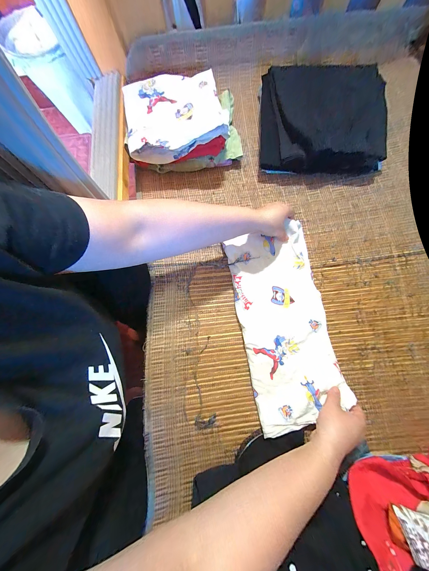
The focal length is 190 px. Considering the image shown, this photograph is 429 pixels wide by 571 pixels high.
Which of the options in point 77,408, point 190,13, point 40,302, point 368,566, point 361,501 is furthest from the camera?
point 190,13

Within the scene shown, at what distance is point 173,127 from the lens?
0.38 metres

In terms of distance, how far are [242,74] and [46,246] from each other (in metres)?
0.64

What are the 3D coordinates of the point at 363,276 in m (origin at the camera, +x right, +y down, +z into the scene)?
(0.318, -0.018, 0.404)

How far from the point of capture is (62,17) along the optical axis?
355 mm

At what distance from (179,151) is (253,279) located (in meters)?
0.30

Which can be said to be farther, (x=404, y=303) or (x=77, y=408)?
(x=404, y=303)

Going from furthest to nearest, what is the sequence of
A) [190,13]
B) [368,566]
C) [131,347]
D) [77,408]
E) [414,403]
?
[131,347] → [190,13] → [414,403] → [368,566] → [77,408]

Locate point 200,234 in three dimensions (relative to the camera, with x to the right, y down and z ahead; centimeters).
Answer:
(-2.2, -8.1, 30.0)

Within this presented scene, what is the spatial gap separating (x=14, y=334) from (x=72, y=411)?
4.08 inches

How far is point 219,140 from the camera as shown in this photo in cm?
38.4

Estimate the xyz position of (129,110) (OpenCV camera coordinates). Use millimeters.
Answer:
(-181, -373, 402)

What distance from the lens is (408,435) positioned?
34.8cm

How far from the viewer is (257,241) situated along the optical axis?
0.41m

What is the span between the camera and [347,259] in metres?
0.41

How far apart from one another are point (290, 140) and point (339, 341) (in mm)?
441

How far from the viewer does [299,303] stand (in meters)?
0.39

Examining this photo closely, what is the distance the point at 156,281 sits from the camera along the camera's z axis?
399mm

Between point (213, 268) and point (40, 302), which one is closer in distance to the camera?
point (40, 302)

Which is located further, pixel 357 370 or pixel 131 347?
pixel 131 347

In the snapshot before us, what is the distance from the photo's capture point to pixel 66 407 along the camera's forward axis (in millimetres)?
195

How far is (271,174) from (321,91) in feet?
0.61

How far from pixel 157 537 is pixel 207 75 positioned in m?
0.75
